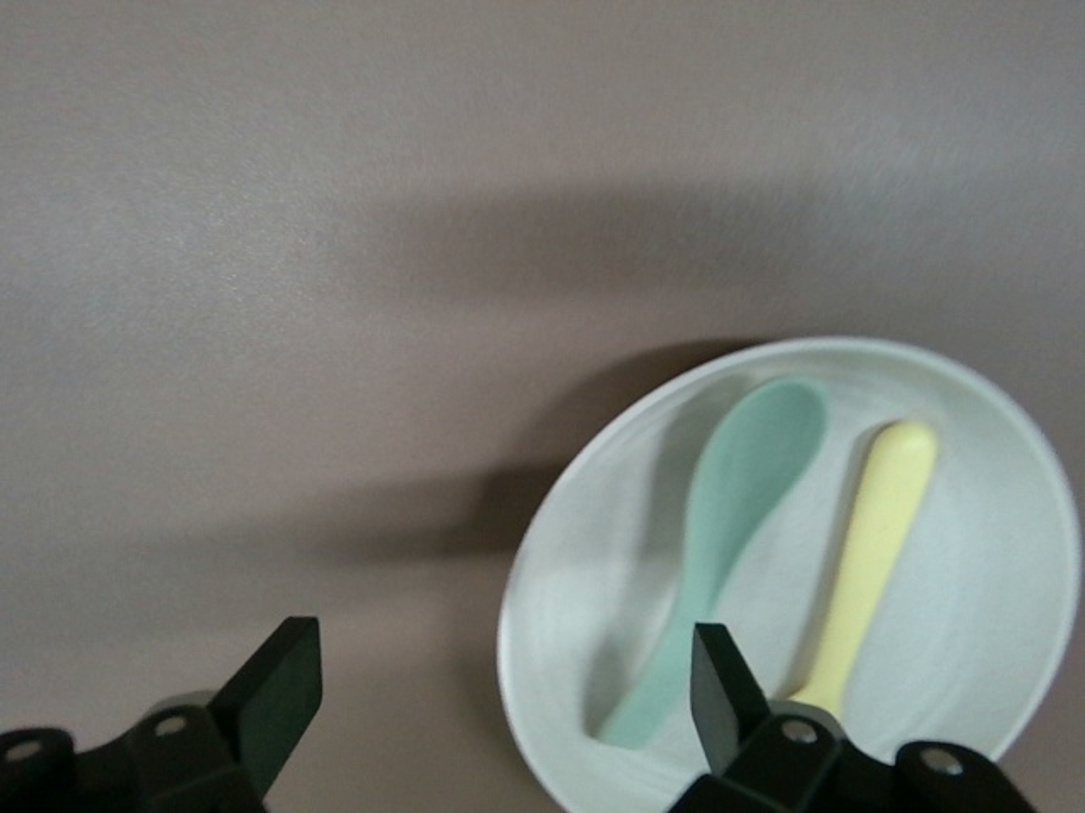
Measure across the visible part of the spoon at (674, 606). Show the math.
Real size ≈ 15.0 cm
Edges: (601, 741), (799, 378)
Apparent size = √((799 − 601)² + (741 − 378)²) = 413 px
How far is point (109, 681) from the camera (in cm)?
21.7
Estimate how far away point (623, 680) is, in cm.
24.3
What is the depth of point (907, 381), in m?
0.217
